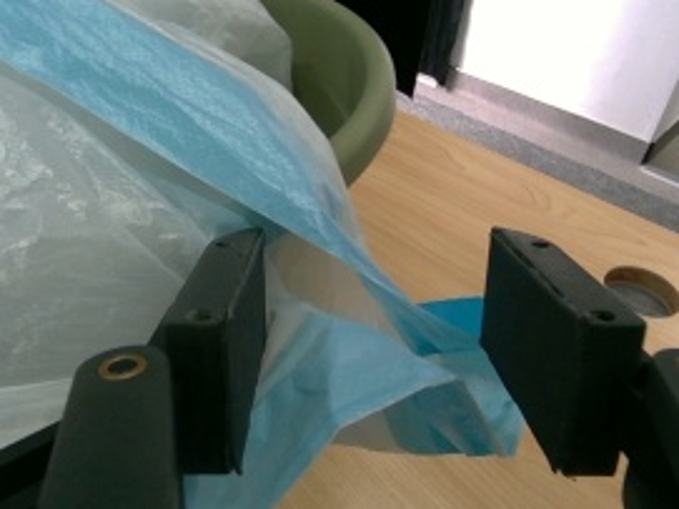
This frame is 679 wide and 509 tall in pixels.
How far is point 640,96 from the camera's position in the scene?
1.58 metres

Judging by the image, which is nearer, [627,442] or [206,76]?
[627,442]

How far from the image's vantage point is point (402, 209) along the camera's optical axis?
437 millimetres

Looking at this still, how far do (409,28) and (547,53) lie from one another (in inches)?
19.40

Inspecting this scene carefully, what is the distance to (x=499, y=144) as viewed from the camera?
1.75 m

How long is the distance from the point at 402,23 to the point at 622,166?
2.577ft

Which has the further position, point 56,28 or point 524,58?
point 524,58

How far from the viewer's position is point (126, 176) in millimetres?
122

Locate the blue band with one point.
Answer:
(352, 354)

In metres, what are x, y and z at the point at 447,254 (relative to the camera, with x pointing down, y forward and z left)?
(0.000, 0.400, -0.078)

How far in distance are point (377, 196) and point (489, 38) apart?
155.5cm

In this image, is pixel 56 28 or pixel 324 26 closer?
pixel 56 28

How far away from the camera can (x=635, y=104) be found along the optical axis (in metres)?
1.60

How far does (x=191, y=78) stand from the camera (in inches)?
4.57

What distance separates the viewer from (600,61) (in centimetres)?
159.6

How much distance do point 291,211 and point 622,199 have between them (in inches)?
64.42

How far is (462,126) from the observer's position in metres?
1.82

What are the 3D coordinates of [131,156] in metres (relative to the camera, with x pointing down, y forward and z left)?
(-0.023, 0.124, 0.048)
